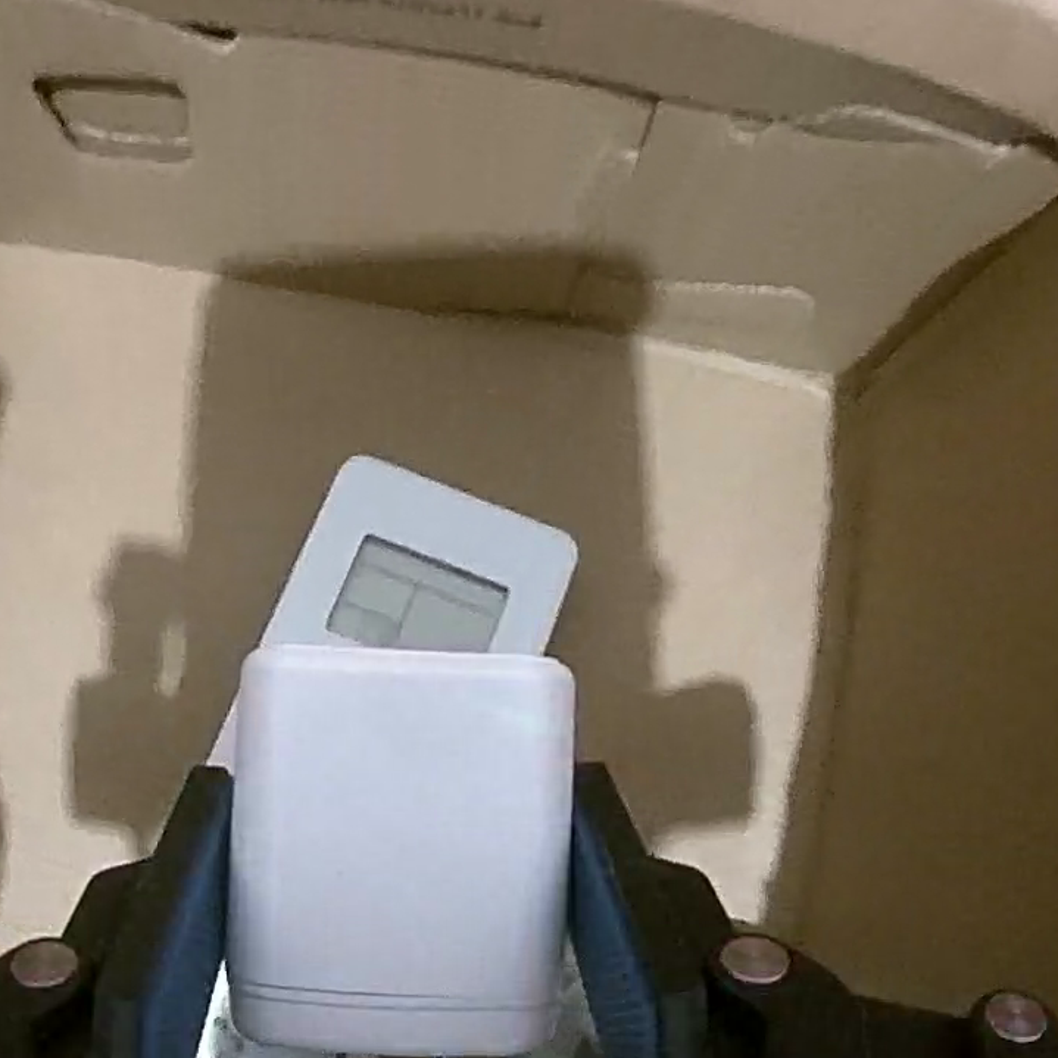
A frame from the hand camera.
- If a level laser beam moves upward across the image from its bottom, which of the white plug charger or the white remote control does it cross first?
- the white plug charger
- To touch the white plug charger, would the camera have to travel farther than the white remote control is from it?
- no
